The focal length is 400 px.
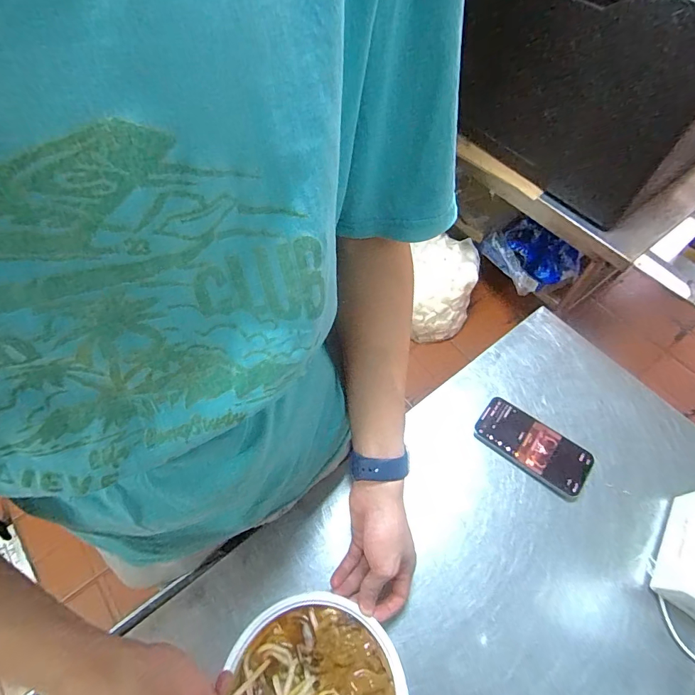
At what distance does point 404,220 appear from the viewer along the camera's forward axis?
30.5cm

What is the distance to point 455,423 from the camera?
556 millimetres

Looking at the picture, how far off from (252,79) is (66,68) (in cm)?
5.9

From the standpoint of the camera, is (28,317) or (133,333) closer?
(28,317)

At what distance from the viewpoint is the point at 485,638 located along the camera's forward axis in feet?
1.43

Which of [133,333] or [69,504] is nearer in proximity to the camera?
[133,333]

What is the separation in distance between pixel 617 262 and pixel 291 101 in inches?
49.67

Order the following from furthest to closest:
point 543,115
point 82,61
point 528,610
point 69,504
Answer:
point 543,115 > point 528,610 > point 69,504 > point 82,61

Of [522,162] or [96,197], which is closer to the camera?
[96,197]

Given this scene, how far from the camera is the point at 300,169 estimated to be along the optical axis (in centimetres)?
18.1

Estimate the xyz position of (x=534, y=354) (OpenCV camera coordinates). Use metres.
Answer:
(0.282, 0.011, 0.608)

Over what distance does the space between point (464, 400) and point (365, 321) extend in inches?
10.93

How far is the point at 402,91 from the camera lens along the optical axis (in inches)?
9.17

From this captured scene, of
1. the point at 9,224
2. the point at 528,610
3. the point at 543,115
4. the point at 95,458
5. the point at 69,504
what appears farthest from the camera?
the point at 543,115

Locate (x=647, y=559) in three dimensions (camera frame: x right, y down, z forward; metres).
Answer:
(0.350, 0.248, 0.470)

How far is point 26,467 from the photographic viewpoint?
0.22 m

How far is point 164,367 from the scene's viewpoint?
214 millimetres

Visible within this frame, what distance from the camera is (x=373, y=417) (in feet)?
1.25

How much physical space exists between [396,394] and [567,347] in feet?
1.25

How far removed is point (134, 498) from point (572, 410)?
541mm

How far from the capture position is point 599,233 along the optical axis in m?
1.11

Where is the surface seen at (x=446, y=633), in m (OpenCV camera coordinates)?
(0.108, 0.311, 0.437)

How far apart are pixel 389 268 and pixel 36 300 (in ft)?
0.83
